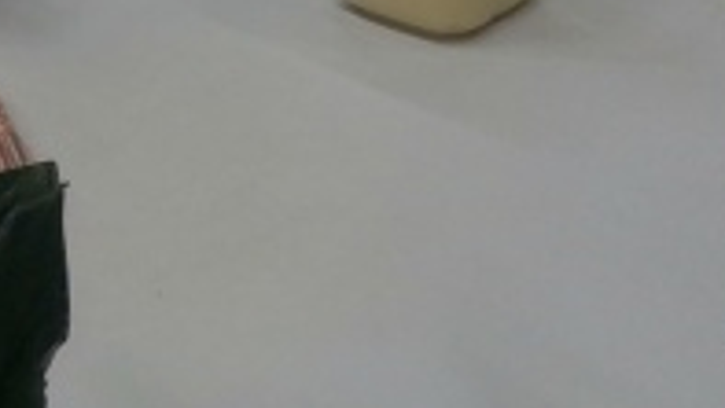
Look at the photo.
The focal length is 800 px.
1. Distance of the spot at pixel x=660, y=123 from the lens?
I'd say 30.5 centimetres.
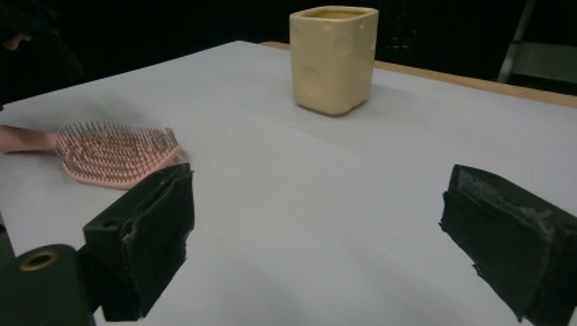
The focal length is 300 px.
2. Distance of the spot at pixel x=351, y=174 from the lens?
I'd say 26.7 centimetres.
